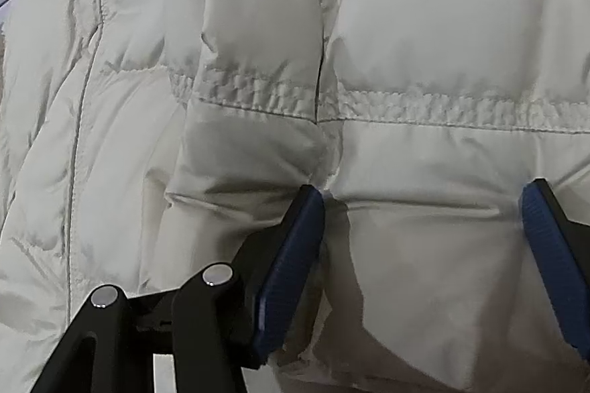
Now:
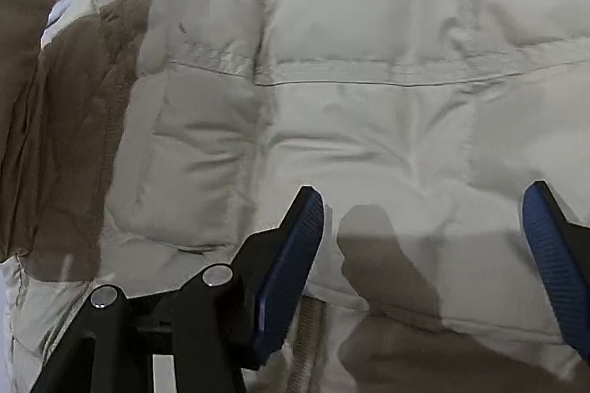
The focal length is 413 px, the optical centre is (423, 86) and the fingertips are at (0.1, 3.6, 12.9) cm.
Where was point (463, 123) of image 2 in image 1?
out of view
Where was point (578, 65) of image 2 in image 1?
out of view
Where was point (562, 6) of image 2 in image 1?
out of view
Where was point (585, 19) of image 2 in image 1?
out of view
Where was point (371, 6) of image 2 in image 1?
[485, 19]
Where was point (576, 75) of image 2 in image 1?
out of view
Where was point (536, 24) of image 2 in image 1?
out of view
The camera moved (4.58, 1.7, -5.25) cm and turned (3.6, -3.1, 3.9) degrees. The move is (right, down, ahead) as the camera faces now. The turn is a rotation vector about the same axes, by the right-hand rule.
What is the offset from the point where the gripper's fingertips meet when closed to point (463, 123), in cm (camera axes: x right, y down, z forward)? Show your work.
In image 1: out of view, so can't triangulate
Depth ≈ 14.8 cm
Right of the camera = (x - centre x) * depth / focal length = (463 - 423) * 14.8 / 413 = 1.4 cm
Down from the camera = (y - centre y) * depth / focal length = (123 - 86) * 14.8 / 413 = 1.3 cm
From the fingertips = (right, down, depth) - fingertips = (1.4, 1.3, 14.8) - (0.1, 3.6, 12.9) = (1.3, -2.3, 1.9) cm
Is that point where the fingertips would close? no
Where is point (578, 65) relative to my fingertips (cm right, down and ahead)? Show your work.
In image 1: out of view, so can't triangulate
Depth ≈ 13.8 cm
Right of the camera ≈ 5.4 cm
Down from the camera ≈ -0.7 cm
From the fingertips = (right, down, depth) - fingertips = (5.4, -0.7, 13.8) - (0.1, 3.6, 12.9) = (5.3, -4.3, 0.9) cm
Is that point where the fingertips would close? no
